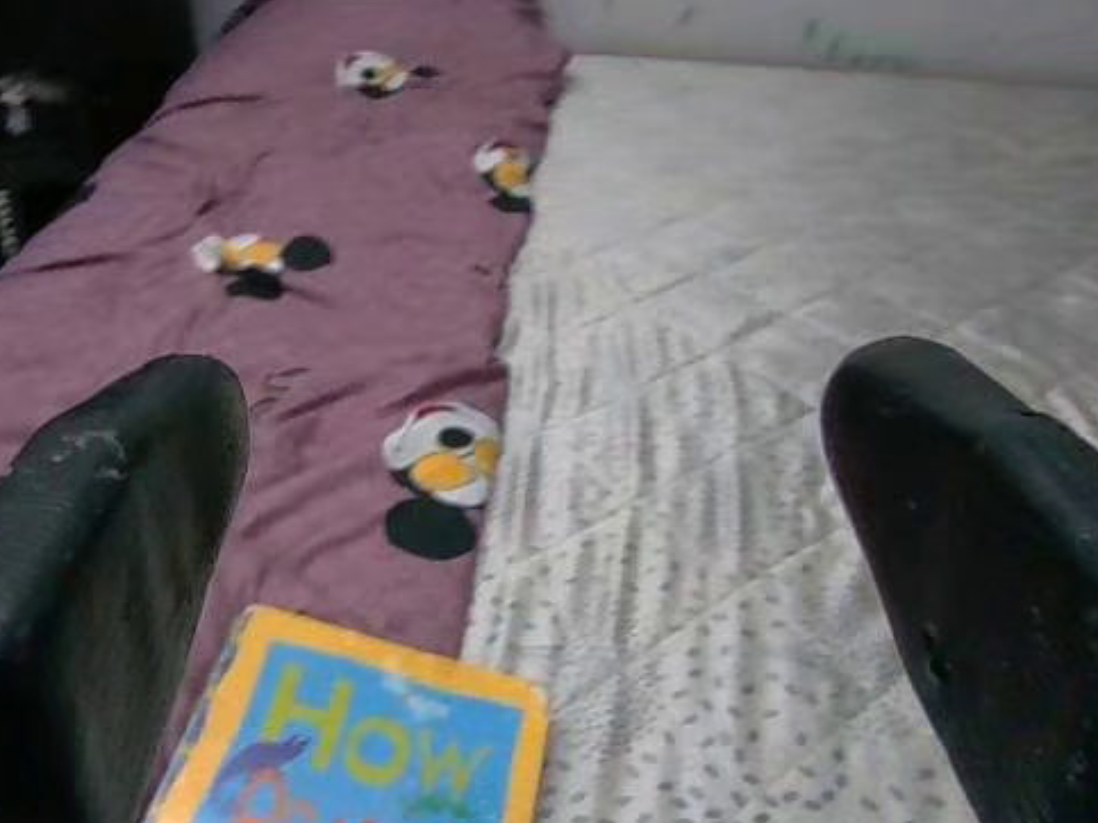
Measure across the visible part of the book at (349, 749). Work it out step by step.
Physical size ≈ 16.4 cm
Edge pixels: (180, 749), (544, 749)
Size in the image = 544 - 180 = 364 px
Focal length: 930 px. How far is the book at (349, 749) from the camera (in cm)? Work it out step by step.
Depth = focal length * physical size / size in the image = 930 * 16.4 / 364 = 41.9 cm
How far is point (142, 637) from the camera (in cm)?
7.4
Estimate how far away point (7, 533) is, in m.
0.064
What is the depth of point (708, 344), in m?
0.764
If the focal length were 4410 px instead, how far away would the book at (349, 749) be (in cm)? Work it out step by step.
Depth = focal length * physical size / size in the image = 4410 * 16.4 / 364 = 198.7 cm
